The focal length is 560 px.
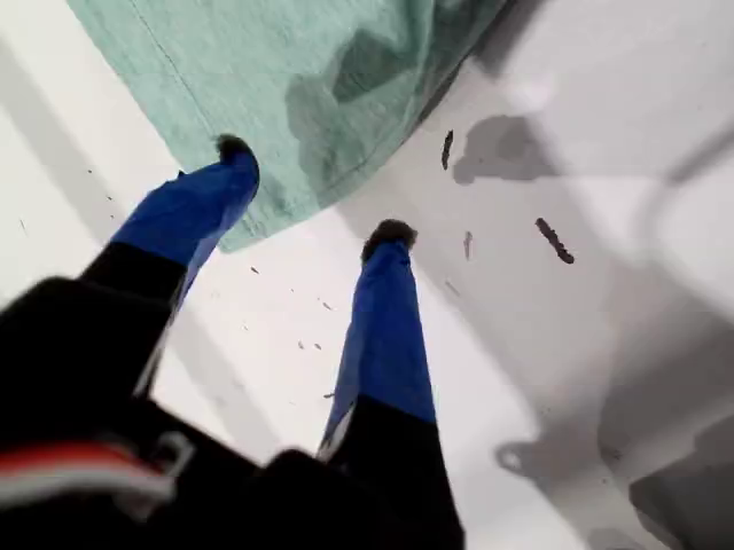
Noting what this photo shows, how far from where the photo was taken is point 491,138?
0.503 ft

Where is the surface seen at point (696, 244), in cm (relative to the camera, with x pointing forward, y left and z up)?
(14.1, -8.3, 0.8)

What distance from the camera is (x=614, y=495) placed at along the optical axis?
7.58 inches

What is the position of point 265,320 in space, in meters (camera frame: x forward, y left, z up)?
(0.234, 0.041, -0.019)

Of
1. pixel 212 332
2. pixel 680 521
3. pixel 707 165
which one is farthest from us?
pixel 212 332

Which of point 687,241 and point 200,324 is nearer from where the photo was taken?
point 687,241

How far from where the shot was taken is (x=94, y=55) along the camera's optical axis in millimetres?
208

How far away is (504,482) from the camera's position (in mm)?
214

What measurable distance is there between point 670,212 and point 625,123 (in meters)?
0.025

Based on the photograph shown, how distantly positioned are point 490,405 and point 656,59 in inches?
4.76

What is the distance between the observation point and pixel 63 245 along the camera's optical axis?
27.8 centimetres

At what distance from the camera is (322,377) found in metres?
0.233

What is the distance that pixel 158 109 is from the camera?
20.3cm

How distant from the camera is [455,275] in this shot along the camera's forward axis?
18.0 cm

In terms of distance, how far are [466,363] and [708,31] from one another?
0.387 feet

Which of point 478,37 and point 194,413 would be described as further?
point 194,413

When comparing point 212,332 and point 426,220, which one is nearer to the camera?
point 426,220

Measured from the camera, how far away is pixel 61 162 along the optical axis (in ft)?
0.810

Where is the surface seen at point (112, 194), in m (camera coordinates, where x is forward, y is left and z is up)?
(0.241, 0.107, 0.035)

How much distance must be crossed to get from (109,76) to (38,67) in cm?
3.9

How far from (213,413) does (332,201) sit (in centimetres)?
15.3

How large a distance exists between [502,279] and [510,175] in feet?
0.109

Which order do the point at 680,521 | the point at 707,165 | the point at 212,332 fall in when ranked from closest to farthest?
the point at 707,165, the point at 680,521, the point at 212,332
